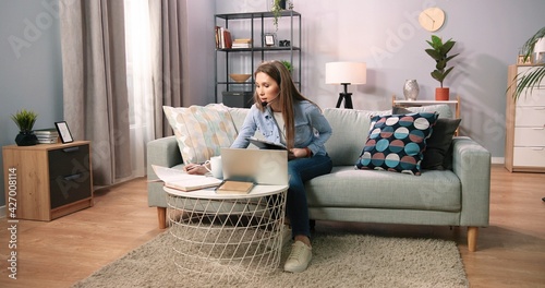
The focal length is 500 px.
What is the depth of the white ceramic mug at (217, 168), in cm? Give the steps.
Endpoints: (217, 156), (218, 178)
Actual size ≈ 9.7 cm
Apparent size = √((218 − 217)² + (178 − 156)²) = 22 px
Distance = focal length × actual size / apparent size = 500 × 9.7 / 22 = 220.5 cm
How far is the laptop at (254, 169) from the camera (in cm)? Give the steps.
Endpoints: (222, 165), (288, 168)
Actual size ≈ 26.6 cm
Apparent size = √((288 − 222)² + (168 − 165)²) = 66 px
Distance = focal length × actual size / apparent size = 500 × 26.6 / 66 = 201.5 cm
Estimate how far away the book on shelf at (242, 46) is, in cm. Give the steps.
Endpoints: (231, 45), (250, 46)
Actual size ≈ 21.3 cm
Apparent size = √((250 − 231)² + (46 − 45)²) = 19 px
Distance = focal length × actual size / apparent size = 500 × 21.3 / 19 = 560.5 cm
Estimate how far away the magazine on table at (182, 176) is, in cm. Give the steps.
Endpoints: (151, 167), (220, 183)
Actual size ≈ 29.3 cm
Apparent size = √((220 − 151)² + (183 − 167)²) = 71 px
Distance = focal length × actual size / apparent size = 500 × 29.3 / 71 = 206.3 cm
